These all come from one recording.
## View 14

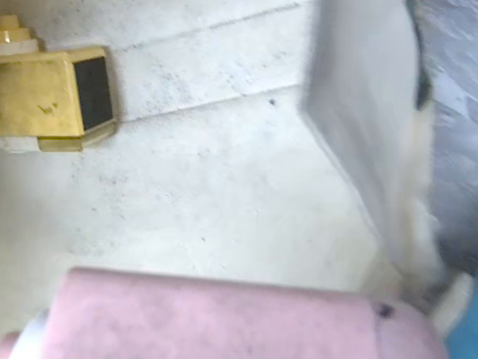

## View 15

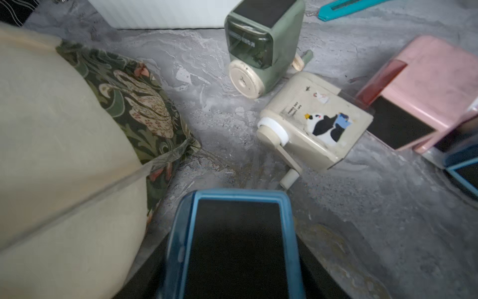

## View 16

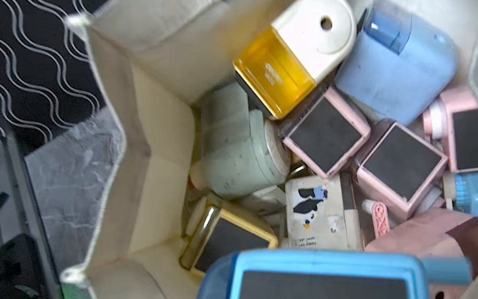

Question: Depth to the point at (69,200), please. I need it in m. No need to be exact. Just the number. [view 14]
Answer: 0.32

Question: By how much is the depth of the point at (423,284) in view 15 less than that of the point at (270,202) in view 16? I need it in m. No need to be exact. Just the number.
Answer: 0.16

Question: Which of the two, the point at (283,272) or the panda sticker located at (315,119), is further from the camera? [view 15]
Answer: panda sticker located at (315,119)

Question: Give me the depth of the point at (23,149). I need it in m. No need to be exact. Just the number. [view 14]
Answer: 0.33

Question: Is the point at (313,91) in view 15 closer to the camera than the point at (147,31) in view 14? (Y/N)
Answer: Y

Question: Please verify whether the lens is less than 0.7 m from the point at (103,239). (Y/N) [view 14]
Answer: Y

